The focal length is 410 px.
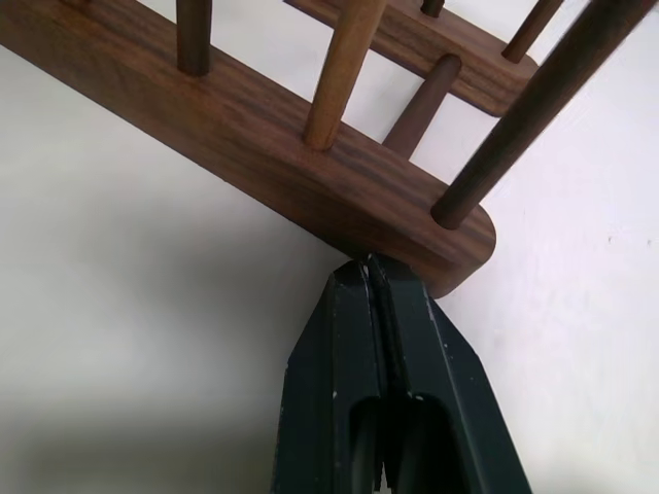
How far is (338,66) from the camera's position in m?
0.081

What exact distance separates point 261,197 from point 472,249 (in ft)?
0.179

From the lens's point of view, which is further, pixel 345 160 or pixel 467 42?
pixel 467 42

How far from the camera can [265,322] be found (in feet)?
0.303

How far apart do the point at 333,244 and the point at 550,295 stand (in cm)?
6.6

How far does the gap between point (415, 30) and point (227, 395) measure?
15.7cm

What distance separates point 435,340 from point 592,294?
87 mm

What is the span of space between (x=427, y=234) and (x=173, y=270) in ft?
0.193

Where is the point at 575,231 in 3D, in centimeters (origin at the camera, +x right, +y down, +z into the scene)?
(8.4, -0.5, 13.5)

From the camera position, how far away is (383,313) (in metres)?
0.070

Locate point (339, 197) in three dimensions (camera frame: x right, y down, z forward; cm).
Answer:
(0.3, -1.1, 9.3)

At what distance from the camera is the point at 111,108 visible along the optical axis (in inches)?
4.41

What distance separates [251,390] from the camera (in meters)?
0.084

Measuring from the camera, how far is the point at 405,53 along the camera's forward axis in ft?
0.569

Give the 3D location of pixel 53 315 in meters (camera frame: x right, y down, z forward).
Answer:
(-0.056, 0.014, 0.082)

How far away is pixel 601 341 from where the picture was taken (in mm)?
114

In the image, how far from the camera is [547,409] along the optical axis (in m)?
0.098

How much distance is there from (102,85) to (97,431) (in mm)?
86

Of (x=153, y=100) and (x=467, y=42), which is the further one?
(x=467, y=42)

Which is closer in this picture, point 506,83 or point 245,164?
point 245,164

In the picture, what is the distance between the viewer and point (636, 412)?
0.104 metres
